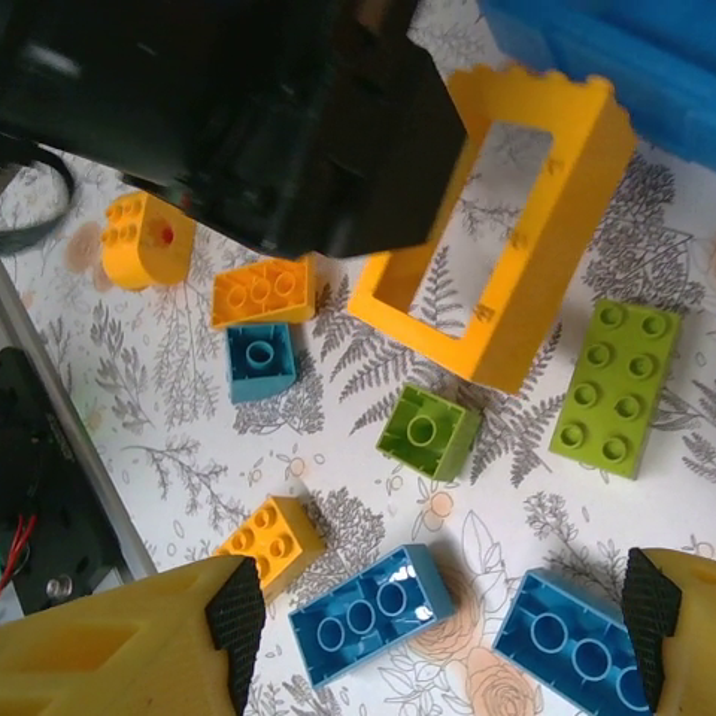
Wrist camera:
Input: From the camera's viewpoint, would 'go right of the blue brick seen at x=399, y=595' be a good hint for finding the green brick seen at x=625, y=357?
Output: Yes.
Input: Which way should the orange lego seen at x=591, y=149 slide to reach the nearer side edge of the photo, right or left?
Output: Right.
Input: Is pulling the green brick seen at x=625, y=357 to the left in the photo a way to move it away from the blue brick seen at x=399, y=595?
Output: No.
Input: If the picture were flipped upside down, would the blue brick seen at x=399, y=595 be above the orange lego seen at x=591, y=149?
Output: Yes.
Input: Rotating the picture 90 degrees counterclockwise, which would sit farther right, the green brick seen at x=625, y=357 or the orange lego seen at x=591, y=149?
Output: The green brick.
